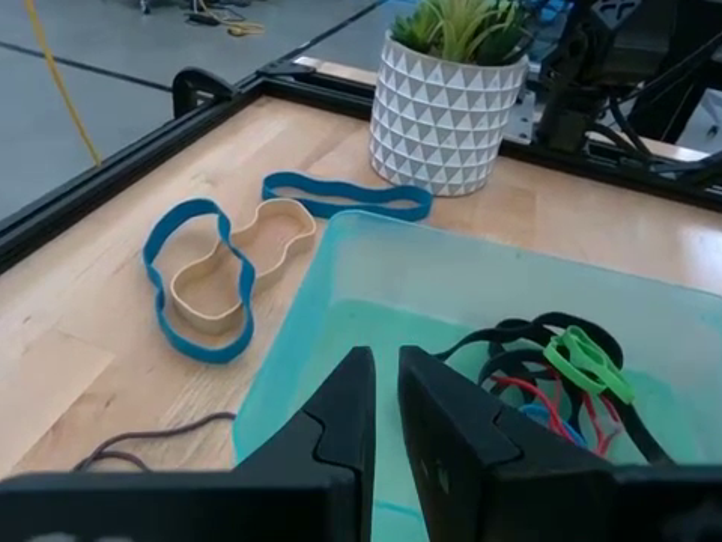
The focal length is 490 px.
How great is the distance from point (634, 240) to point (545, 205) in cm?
8.6

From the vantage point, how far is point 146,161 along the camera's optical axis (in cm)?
43.8

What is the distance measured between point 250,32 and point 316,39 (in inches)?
25.04

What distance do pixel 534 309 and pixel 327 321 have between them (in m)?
0.137

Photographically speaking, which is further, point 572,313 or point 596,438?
point 572,313

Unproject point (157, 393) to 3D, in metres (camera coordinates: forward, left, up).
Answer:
(0.264, 0.113, -0.068)

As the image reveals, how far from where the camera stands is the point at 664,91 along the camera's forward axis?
0.917 meters

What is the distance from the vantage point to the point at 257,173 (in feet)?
1.520

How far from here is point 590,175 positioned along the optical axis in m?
0.552

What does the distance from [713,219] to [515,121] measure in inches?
9.01

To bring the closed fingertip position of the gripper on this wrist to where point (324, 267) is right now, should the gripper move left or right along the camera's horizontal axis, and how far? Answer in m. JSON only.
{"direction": "left", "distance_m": 0.029}

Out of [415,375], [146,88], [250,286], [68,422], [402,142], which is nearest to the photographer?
[415,375]

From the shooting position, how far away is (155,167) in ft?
1.454

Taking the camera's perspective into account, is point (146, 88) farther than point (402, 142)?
Yes

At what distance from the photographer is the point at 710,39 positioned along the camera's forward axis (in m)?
0.878

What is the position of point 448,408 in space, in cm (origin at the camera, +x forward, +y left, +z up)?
(7.5, -1.3, -2.1)

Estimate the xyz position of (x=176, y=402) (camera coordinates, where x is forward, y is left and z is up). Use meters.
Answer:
(0.262, 0.101, -0.072)

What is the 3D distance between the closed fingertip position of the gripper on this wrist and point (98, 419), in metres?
0.206

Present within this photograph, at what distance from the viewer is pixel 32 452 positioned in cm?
22.8

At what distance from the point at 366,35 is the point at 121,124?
2.306 metres

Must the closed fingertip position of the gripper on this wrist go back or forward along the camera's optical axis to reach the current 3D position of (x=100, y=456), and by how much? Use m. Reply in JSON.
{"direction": "forward", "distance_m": 0.122}

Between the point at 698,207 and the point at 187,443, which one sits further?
the point at 698,207

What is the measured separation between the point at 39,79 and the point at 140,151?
284.1 centimetres

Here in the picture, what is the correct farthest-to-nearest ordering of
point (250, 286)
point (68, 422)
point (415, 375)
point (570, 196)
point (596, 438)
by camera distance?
point (570, 196), point (250, 286), point (596, 438), point (68, 422), point (415, 375)

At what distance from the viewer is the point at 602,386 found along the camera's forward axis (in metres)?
0.267

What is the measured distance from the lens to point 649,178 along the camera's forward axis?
21.25 inches

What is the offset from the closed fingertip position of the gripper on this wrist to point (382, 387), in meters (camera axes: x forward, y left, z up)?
(0.181, -0.008, -0.049)
